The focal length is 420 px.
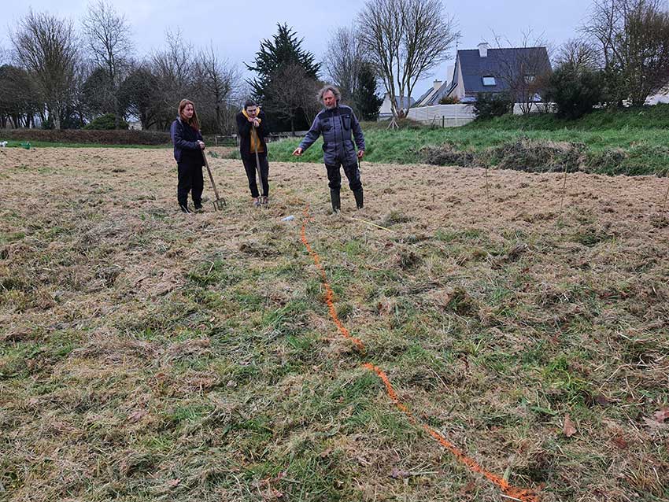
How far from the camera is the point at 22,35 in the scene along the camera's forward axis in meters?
27.2

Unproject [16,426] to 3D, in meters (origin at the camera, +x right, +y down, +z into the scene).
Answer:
(-1.49, 0.83, 1.99)

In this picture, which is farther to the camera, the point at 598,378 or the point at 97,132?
the point at 97,132

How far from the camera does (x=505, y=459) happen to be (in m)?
1.73

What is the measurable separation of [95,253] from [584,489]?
166 inches

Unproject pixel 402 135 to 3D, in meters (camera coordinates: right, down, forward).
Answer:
(2.68, -4.54, 16.64)

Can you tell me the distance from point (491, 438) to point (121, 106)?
122 ft

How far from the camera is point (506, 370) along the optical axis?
2295 millimetres

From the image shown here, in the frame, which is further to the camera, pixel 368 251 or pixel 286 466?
pixel 368 251

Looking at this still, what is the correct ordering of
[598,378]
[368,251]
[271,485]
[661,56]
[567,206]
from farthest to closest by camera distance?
[661,56], [567,206], [368,251], [598,378], [271,485]

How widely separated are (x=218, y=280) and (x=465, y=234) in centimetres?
249

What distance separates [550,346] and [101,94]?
36.3 m

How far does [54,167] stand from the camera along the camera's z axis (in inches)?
438

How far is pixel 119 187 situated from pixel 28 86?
26958 mm

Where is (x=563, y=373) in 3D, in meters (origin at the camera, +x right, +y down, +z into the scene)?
(1.21, 0.65, 2.24)

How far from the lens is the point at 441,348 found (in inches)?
98.7

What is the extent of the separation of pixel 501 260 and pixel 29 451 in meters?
3.41

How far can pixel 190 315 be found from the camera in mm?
3045

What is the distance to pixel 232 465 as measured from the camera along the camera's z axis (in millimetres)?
1741

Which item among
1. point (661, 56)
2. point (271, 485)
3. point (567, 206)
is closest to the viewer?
point (271, 485)

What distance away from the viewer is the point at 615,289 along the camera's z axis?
2.97 metres

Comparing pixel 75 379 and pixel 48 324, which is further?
pixel 48 324

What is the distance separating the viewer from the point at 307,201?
677 centimetres
